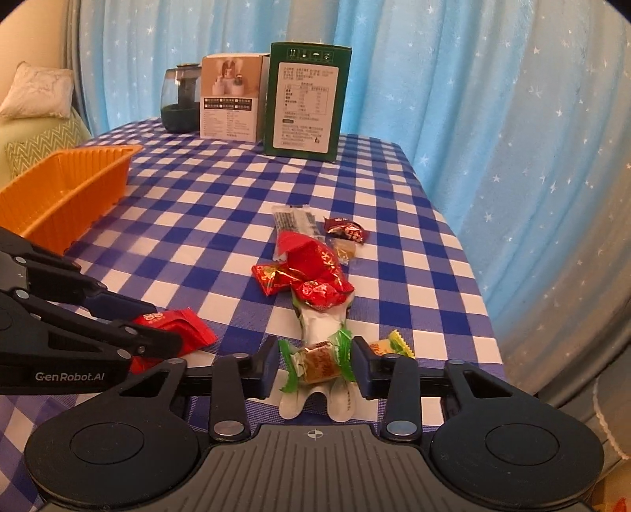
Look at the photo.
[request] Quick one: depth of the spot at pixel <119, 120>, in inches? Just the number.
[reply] 40.3
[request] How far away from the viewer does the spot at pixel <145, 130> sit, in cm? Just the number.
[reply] 59.9
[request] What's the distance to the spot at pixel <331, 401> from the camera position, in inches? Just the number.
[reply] 6.0
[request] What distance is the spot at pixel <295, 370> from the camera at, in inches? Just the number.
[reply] 6.1
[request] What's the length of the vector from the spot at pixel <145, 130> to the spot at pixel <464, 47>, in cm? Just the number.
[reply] 83.7
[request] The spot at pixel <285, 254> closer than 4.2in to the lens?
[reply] No.
